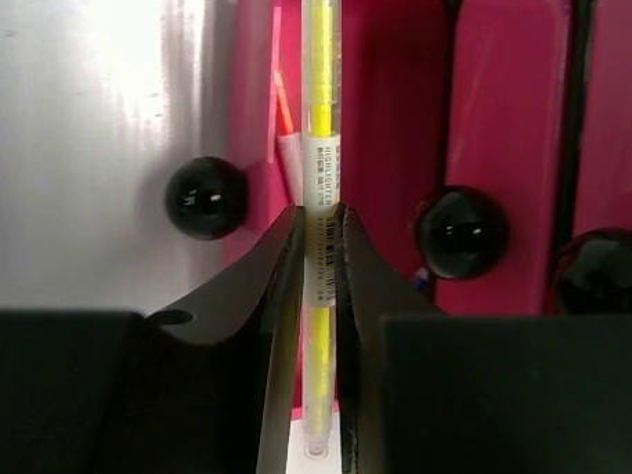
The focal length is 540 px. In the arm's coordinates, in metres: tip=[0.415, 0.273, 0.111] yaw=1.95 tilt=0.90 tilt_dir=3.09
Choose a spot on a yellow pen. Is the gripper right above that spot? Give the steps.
Yellow pen: pixel (320, 140)
Spot straight below the gripper: (320, 219)
Offset right in the image ≈ -0.004 m
Offset up in the image ≈ 0.022 m
Image right, in the arm's axes = (cos(yaw), sin(yaw)) = (cos(1.95), sin(1.95)) = (-0.370, 0.929)
Image up, in the arm's axes = (-sin(yaw), cos(yaw)) = (-0.929, -0.370)
Move = offset right * image right + offset up * image up = -0.004 * (-0.370, 0.929) + 0.022 * (-0.929, -0.370) = (-0.019, -0.012) m
Target = tip + move = (0.415, 0.273) + (-0.019, -0.012) = (0.396, 0.261) m
Distance to move = sqrt((-0.019)^2 + (-0.012)^2) = 0.022 m
Lined up (within 0.02 m)? 0.022 >= 0.02, so no
